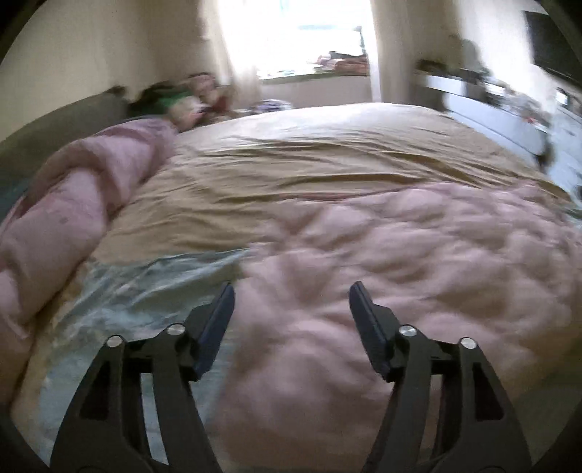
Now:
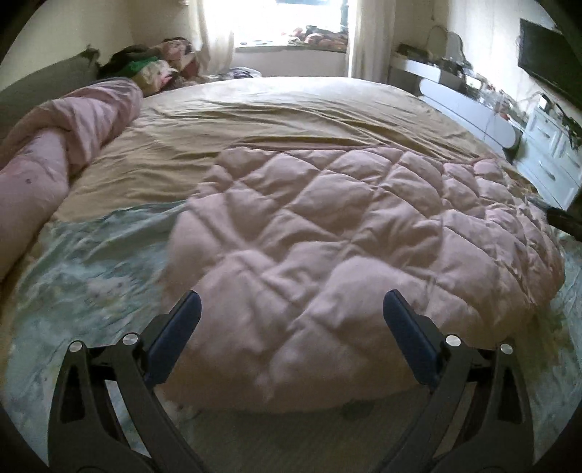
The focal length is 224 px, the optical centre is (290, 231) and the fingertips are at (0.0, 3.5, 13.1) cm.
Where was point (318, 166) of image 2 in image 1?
[378, 214]
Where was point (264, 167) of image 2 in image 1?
[324, 222]
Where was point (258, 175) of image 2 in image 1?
[319, 232]
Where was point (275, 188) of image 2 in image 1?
[338, 244]
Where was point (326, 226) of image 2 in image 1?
[395, 282]
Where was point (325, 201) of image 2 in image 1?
[392, 255]
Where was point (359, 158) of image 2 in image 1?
[418, 200]
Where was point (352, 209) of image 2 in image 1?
[421, 260]
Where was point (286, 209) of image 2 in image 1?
[352, 267]
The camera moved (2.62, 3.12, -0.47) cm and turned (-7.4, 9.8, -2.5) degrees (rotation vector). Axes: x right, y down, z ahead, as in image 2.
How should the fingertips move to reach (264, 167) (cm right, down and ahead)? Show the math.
Match in image 1: (324, 222)
Lens distortion: small
Corrected for the turn = (324, 222) rotated by (7.4, -9.8, 2.5) degrees = (287, 194)
Shift in y = 194 - 167 = 27 px
Pixels from centre = 194 - 231 = -37 px
Depth = (focal length * move down - pixels from centre * move ahead) / shift = (224 * 3.12 - (-37) * (-0.47)) / 27 = (698.88 - 17.39) / 27 = 681.49 / 27 = 25.2 cm
Right of the camera: about -3.0 cm
Down from the camera: about -7.4 cm
Offset = (right, down, depth) - fingertips = (-3.0, -7.4, 25.2) - (0.0, 3.5, 13.1) = (-3.0, -10.9, 12.1) cm
If I closed now, would that point be between the fingertips? no
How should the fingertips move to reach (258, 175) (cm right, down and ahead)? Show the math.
Match in image 1: (319, 232)
Lens distortion: small
Corrected for the turn = (319, 232) rotated by (7.4, -9.8, 2.5) degrees = (281, 203)
Shift in y = 203 - 175 = 28 px
Pixels from centre = 203 - 231 = -28 px
Depth = (focal length * move down - pixels from centre * move ahead) / shift = (224 * 3.12 - (-28) * (-0.47)) / 28 = (698.88 - 13.16) / 28 = 685.72 / 28 = 24.5 cm
Right of the camera = (x - centre x) * depth / focal length = (258 - 290) * 24.5 / 224 = -3.5 cm
Down from the camera = (y - centre y) * depth / focal length = (175 - 231) * 24.5 / 224 = -6.1 cm
Offset = (right, down, depth) - fingertips = (-3.5, -6.1, 24.5) - (0.0, 3.5, 13.1) = (-3.5, -9.6, 11.4) cm
If I closed now, would that point be between the fingertips? no
